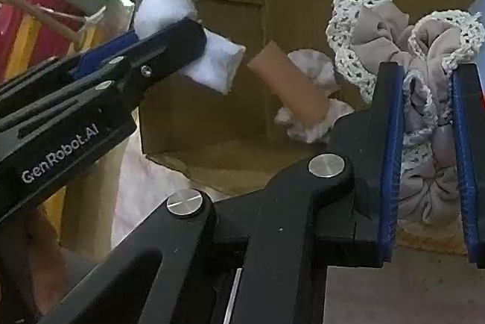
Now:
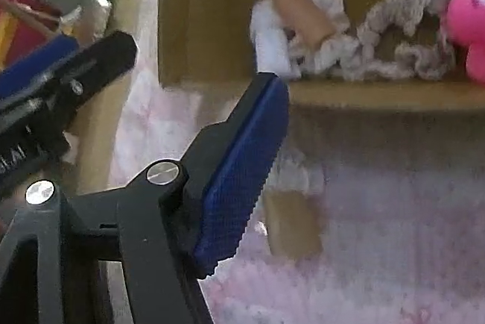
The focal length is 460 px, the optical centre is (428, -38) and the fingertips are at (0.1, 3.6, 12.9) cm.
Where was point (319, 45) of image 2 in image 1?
[311, 117]
